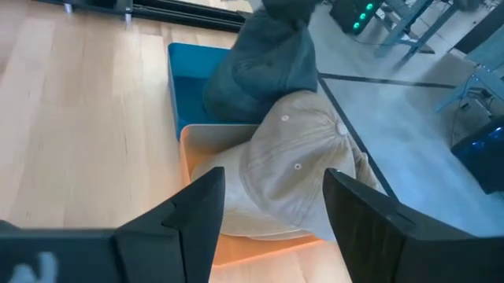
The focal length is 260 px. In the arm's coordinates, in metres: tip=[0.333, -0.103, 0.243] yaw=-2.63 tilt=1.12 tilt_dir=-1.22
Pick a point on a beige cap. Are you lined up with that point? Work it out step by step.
Beige cap: pixel (291, 164)
Where the gripper would land if it went straight down: below the picture
Error right in the picture ≈ 0.080 m
Error up in the picture ≈ 0.118 m
Picture right, in the arm's axes = (cos(yaw), sin(yaw)) = (cos(-2.63), sin(-2.63)) = (-0.872, -0.490)
Picture up, in the arm's axes = (-sin(yaw), cos(yaw)) = (0.490, -0.872)
Move = error right · picture right + error up · picture up = 0.080 · (-0.872, -0.490) + 0.118 · (0.490, -0.872) = (-0.012, -0.142) m
New position = tip + move = (0.333, -0.103) + (-0.012, -0.142) = (0.321, -0.245) m
Distance to move = √((-0.012)² + (-0.142)²) = 0.143 m
Lined up (within 0.02 m)? 0.143 ≥ 0.02, so no
